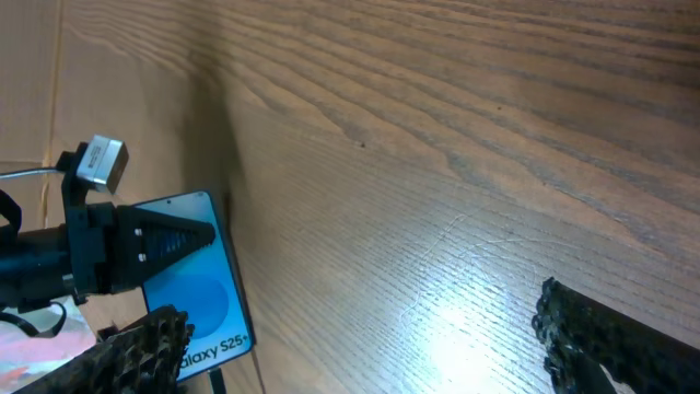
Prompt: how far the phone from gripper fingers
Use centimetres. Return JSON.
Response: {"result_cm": 25.8}

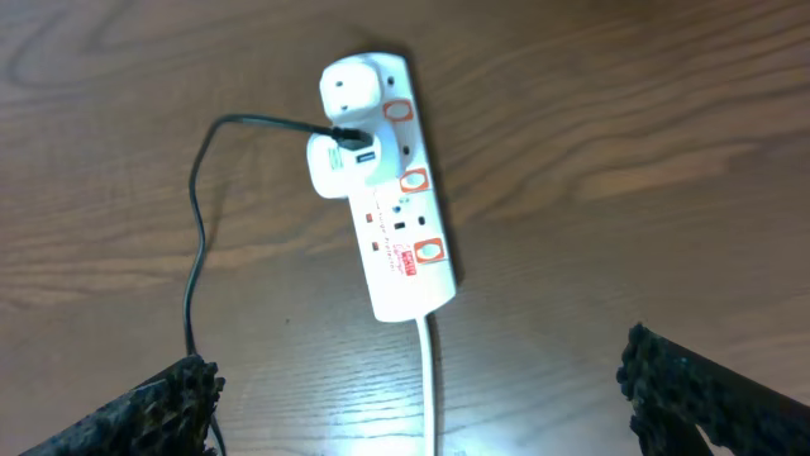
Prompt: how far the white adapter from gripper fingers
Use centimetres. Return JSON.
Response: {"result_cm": 20.4}

